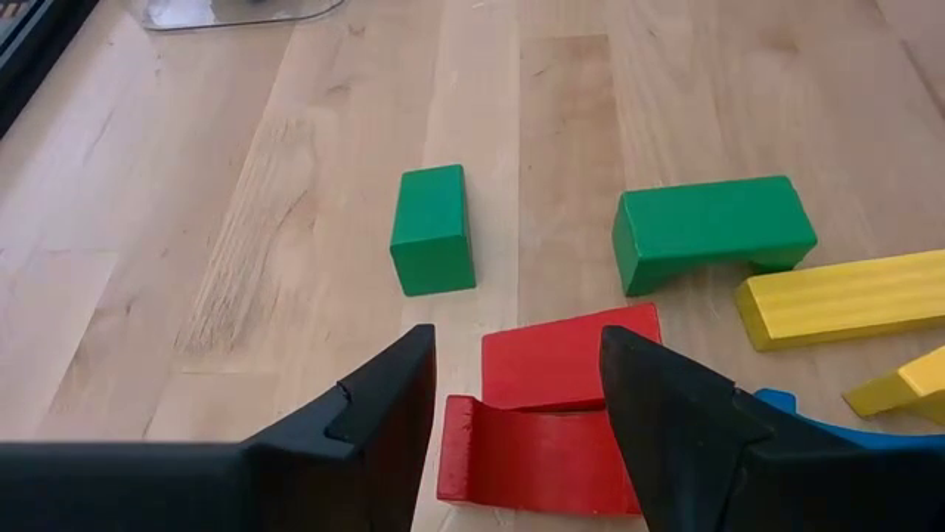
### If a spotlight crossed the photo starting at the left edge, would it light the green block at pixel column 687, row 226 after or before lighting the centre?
After

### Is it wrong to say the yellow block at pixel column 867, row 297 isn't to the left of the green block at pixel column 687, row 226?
No

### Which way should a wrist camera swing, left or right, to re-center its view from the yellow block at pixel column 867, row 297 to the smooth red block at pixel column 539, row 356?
Left

